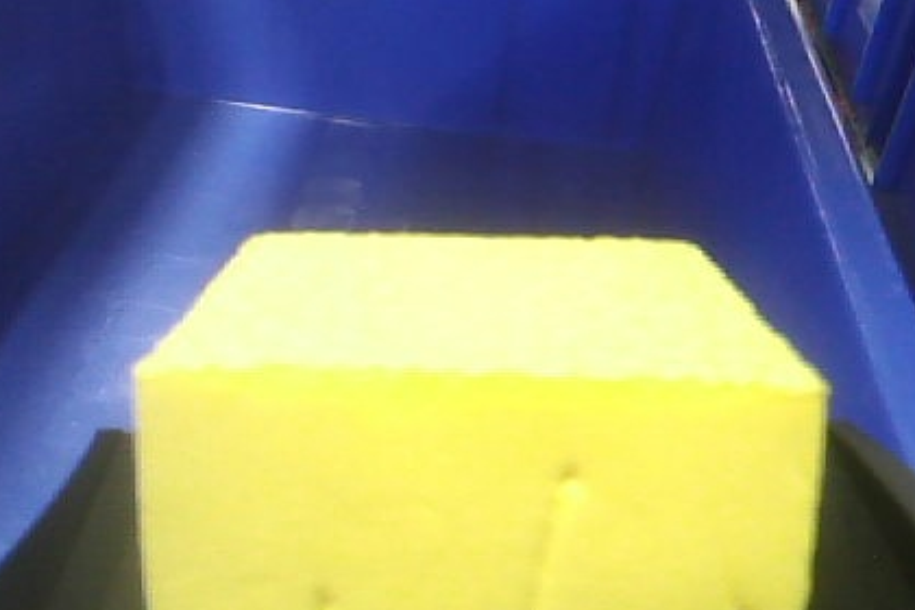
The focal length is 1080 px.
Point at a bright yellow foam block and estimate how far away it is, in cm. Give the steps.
Pixel: (473, 482)
Edges: (138, 497), (820, 497)
Span in the image = 820 - 138 = 682 px
Physical span: about 5.0 cm
Distance = focal length * physical span / span in the image = 1080 * 5.0 / 682 = 7.9 cm
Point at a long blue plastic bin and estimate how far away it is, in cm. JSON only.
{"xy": [432, 155], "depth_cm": 62.9}
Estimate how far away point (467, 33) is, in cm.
62.5
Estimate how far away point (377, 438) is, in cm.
7.5
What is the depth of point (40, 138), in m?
0.543
